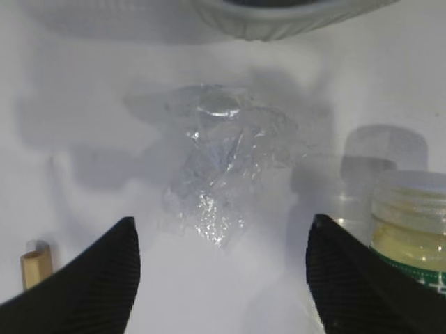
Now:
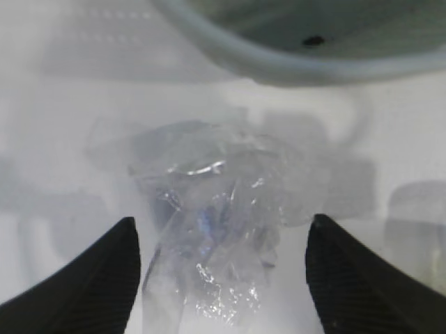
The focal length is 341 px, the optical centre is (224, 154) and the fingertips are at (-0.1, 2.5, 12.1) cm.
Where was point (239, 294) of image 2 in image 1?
[229, 223]
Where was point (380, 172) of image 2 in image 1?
[338, 116]
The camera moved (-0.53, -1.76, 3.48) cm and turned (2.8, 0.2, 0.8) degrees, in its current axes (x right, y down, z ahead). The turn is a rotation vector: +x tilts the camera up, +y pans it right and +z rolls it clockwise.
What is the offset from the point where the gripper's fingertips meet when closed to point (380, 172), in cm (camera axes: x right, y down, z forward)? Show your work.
Same point in image 1: (338, 116)
Lens distortion: small
Without the rotation = (338, 116) rotated by (-2.8, -0.2, -0.8) degrees = (336, 131)
Parallax in x = 336 - 380 = -44 px
Pixels from centre = 336 - 224 = 112 px
Depth = (focal length · move right - pixels from centre · move ahead) / parallax = (341 · (-0.53) - 112 · 3.48) / (-44) = (-180.73 - 389.76) / (-44) = -570.49 / (-44) = 13.0 cm
Right of the camera = (x - centre x) · depth / focal length = (380 - 224) · 13.0 / 341 = 5.9 cm
Down from the camera = (y - centre y) · depth / focal length = (172 - 154) · 13.0 / 341 = 0.7 cm
Offset = (right, down, depth) - fingertips = (5.9, 0.7, 13.0) - (-0.1, 2.5, 12.1) = (6.0, -1.8, 0.9) cm
Is that point where the fingertips would close? no
